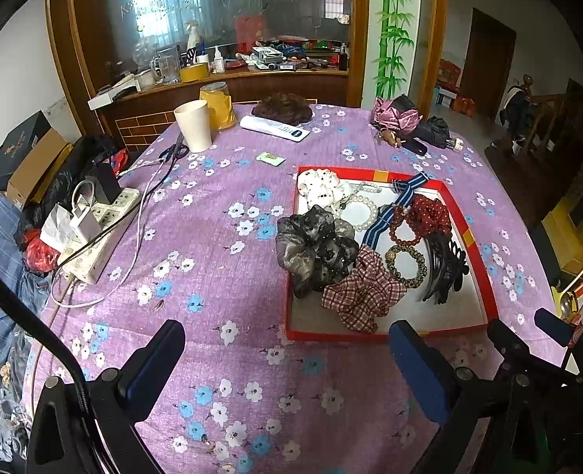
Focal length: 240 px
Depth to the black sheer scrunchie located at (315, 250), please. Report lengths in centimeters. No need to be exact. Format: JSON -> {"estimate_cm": 26}
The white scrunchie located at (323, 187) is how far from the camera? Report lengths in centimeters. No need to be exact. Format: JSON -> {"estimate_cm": 33}
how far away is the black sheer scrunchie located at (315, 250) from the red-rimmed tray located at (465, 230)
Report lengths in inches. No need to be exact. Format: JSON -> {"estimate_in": 10}
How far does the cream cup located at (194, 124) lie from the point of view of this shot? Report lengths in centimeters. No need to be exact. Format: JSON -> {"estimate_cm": 43}
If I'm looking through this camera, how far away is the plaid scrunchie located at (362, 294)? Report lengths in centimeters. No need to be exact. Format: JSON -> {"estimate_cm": 23}
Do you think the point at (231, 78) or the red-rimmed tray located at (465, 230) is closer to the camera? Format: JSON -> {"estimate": "red-rimmed tray located at (465, 230)"}
